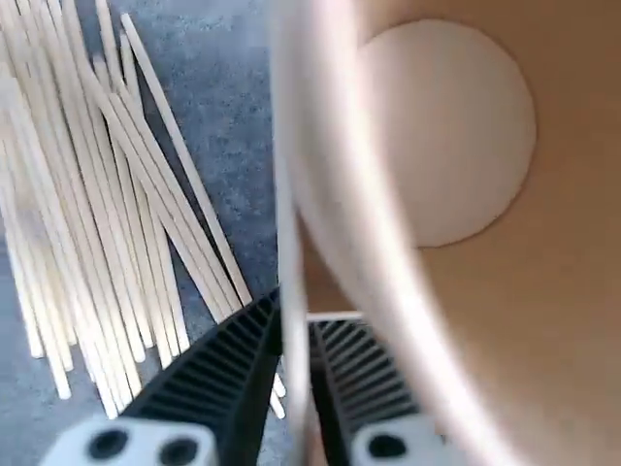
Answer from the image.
Let me know the depth of the spot at 77,235. -> The spot at 77,235 has a depth from the camera of 23.0 centimeters.
Give the depth of the spot at 33,424 relative to the camera. -> In this image, the depth of the spot at 33,424 is roughly 24.0 centimeters.
does the spot at 212,345 sit closer to the lens than the spot at 225,308 does
Return a boolean. -> True
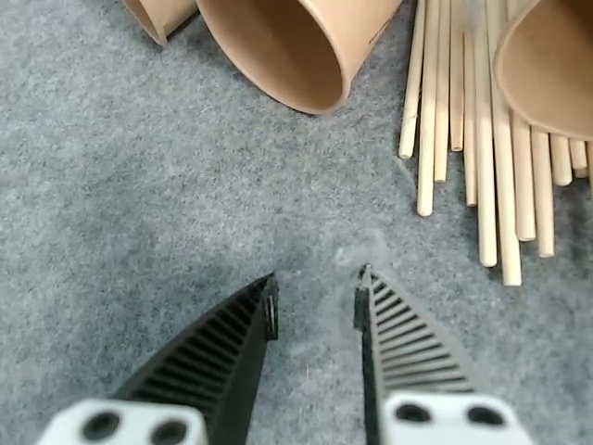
Let me know the depth of the spot at 262,298. -> The spot at 262,298 has a depth from the camera of 12.3 centimeters.
Give the depth of the spot at 153,410 relative to the camera. -> In this image, the depth of the spot at 153,410 is roughly 7.6 centimeters.
does the spot at 93,311 sit closer to the lens than the spot at 127,105 does
Return a boolean. -> True
